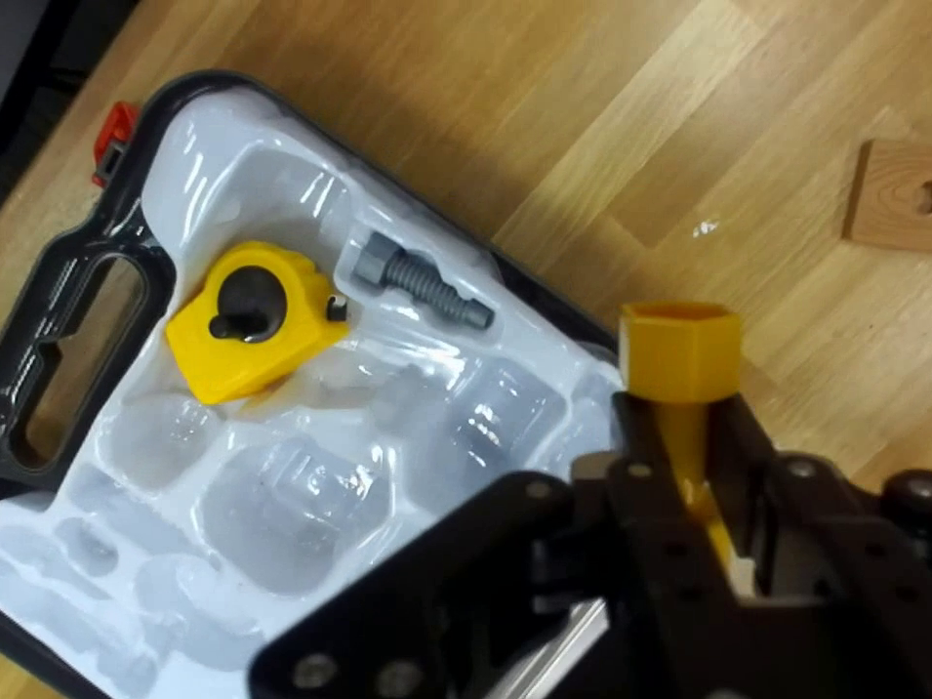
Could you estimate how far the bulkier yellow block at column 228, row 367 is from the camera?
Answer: Its depth is about 27.5 cm.
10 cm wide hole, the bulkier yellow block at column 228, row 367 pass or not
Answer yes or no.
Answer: Yes
